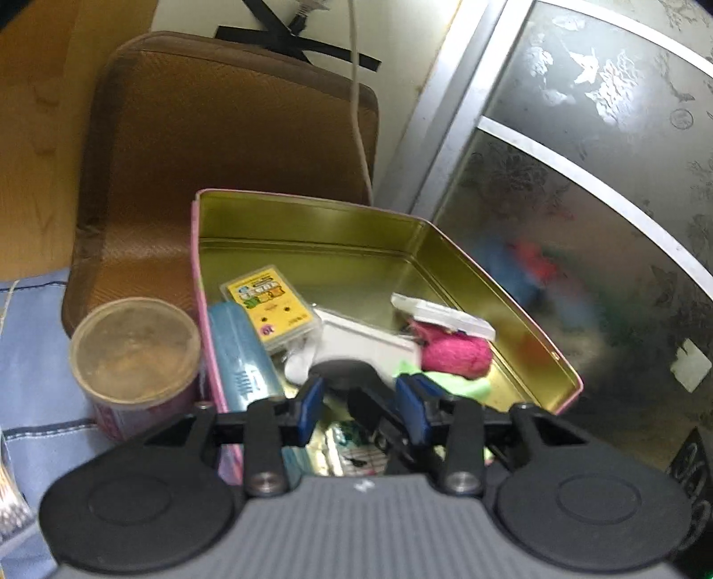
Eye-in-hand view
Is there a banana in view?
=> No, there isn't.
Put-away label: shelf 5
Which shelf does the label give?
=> Shelf 5
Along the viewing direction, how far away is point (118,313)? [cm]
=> ~16.8 cm
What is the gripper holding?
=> The gripper is reaching over the open container, but it isn't clear whether it is holding anything.
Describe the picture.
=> A black gripper reaches over an open metal tin of small items, with a round lidded tub beside it and a brown chair back and patterned glass panels behind.
